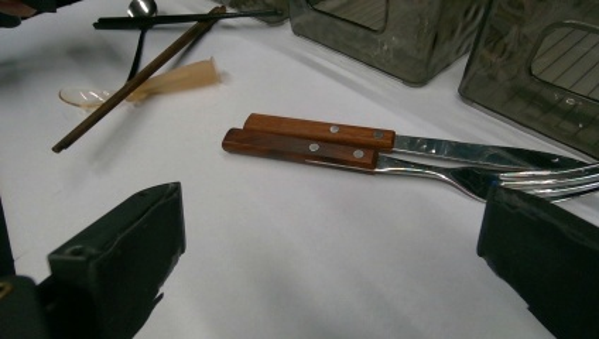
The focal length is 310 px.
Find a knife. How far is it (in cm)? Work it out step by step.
Position in the image: (500, 157)
Edges: (245, 121), (574, 167)
Size in the image = √((574 - 245)² + (167 - 121)²) = 332 px
Physical size ≈ 18.5 cm
Distance = focal length · physical size / size in the image = 310 · 18.5 / 332 = 17.3 cm
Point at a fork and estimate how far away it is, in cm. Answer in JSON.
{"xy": [555, 185], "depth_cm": 15.1}
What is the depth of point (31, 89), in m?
0.294
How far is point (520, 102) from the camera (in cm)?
17.7
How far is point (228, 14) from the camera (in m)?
0.322
